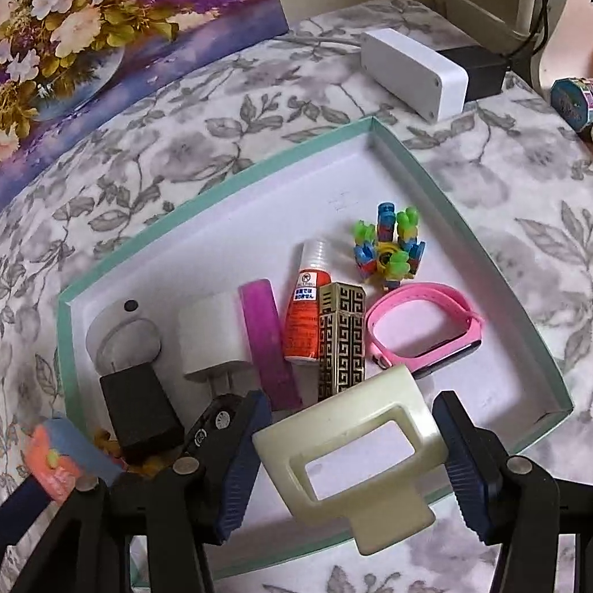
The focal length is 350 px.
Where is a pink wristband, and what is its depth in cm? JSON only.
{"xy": [443, 295], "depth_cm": 18.8}
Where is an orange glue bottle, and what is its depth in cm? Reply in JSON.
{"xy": [300, 331], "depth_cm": 18.7}
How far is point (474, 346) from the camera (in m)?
0.177
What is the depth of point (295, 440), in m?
0.093
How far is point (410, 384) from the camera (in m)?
0.098
